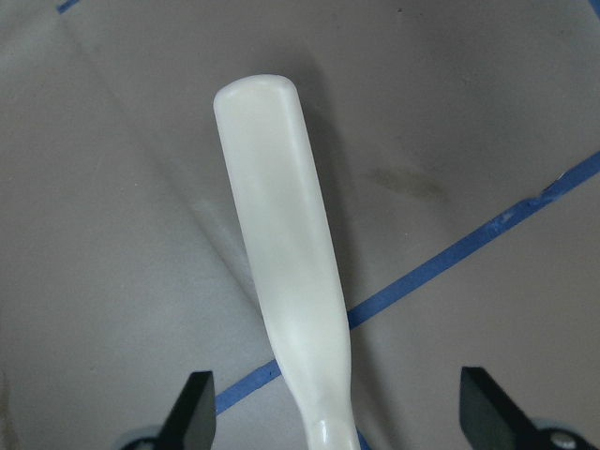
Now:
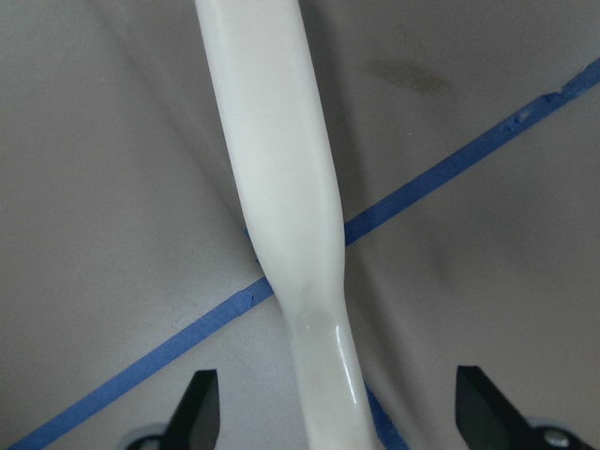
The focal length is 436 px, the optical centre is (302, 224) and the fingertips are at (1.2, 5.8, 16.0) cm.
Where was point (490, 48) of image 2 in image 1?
[477, 158]
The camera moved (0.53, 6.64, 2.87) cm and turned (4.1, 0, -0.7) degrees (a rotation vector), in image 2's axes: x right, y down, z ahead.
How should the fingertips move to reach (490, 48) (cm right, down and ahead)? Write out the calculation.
Match in image 1: (477, 158)
Lens distortion: small
With the camera's turn undone = (477, 158) rotated by (-4.1, 0, 0.7) degrees = (476, 192)
Parallax in y = 192 - 48 = 144 px
Pixels from centre = 192 - 224 = -32 px
Depth = (focal length * move down - pixels from centre * move ahead) / parallax = (436 * 6.64 - (-32) * 2.87) / 144 = (2895.04 - (-91.84)) / 144 = 2986.88 / 144 = 20.7 cm
Right of the camera = (x - centre x) * depth / focal length = (490 - 302) * 20.7 / 436 = 8.9 cm
Down from the camera = (y - centre y) * depth / focal length = (48 - 224) * 20.7 / 436 = -8.4 cm
Offset = (right, down, depth) - fingertips = (8.9, -8.4, 20.7) - (1.2, 5.8, 16.0) = (7.7, -14.2, 4.7) cm
Is that point where the fingertips would close? no
